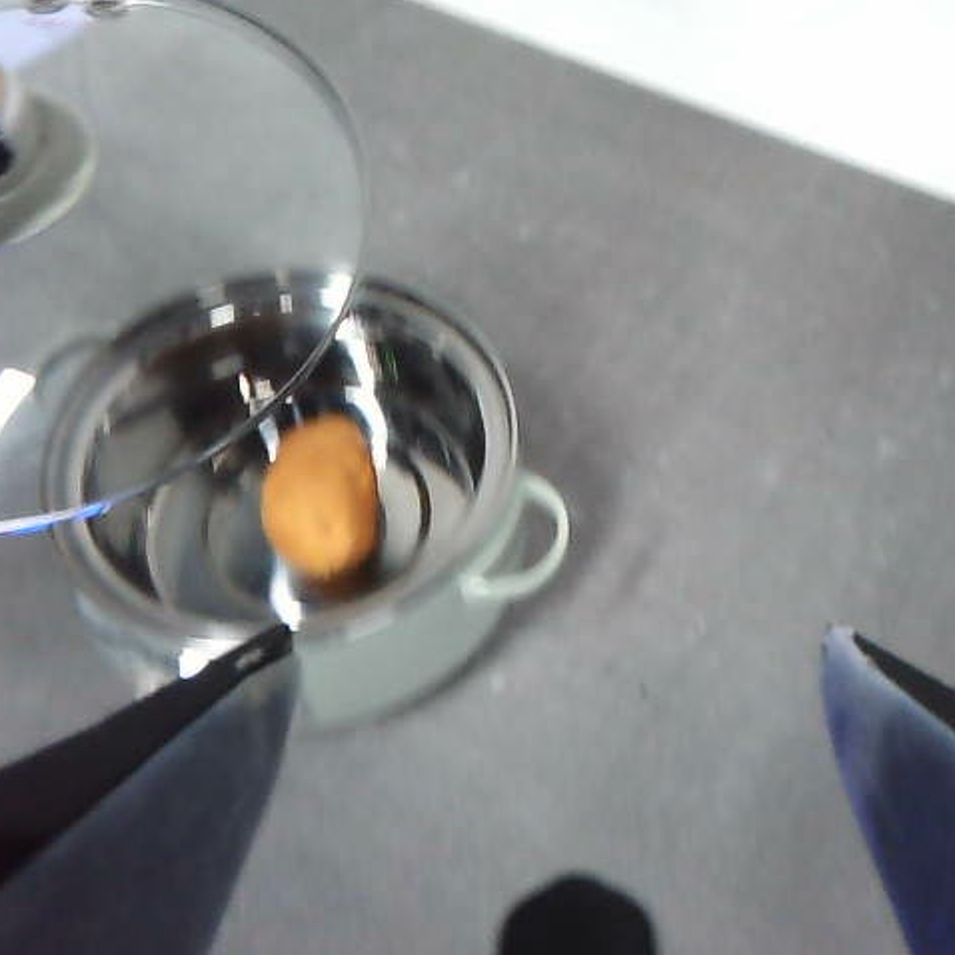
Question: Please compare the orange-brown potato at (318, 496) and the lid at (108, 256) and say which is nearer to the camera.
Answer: orange-brown potato

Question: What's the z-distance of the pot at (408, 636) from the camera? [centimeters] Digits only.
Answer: 43.7

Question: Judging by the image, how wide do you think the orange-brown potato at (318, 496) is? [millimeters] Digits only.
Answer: 63

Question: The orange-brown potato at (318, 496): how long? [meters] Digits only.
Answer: 0.099

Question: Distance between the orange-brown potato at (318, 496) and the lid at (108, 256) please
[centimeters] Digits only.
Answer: 36.5

